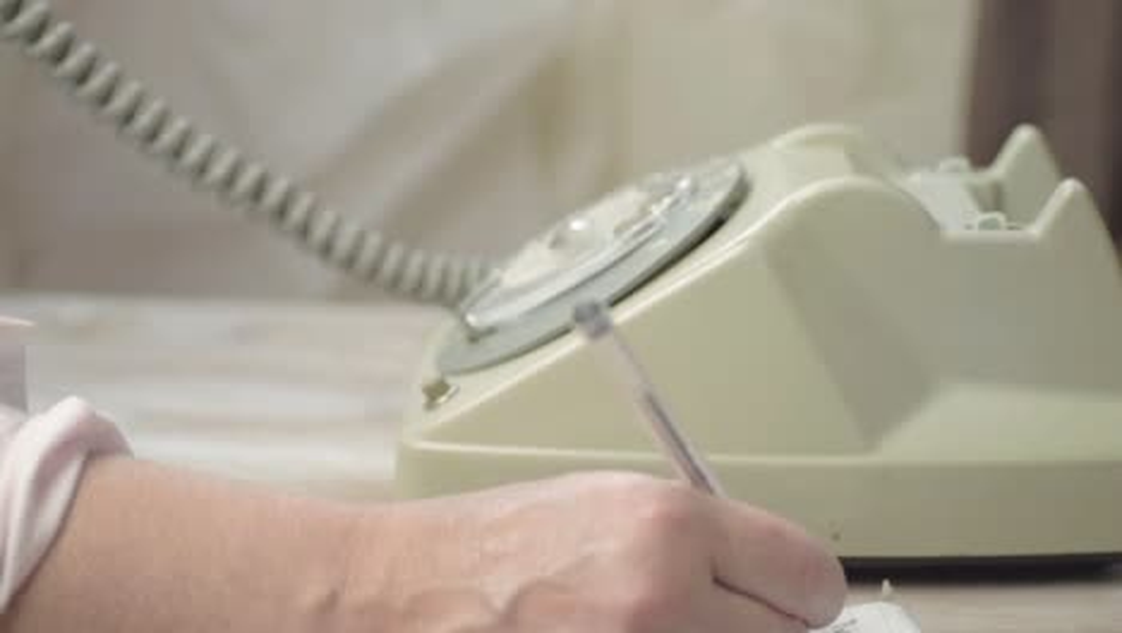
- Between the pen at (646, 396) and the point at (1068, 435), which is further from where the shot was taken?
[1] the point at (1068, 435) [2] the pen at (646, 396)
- 1
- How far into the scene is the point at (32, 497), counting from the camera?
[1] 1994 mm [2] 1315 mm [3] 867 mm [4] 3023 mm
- 3
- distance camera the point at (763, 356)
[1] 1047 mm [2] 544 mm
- 1
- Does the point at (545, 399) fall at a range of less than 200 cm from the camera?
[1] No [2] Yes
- 2
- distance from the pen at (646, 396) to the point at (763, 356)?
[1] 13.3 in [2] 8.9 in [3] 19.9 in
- 2
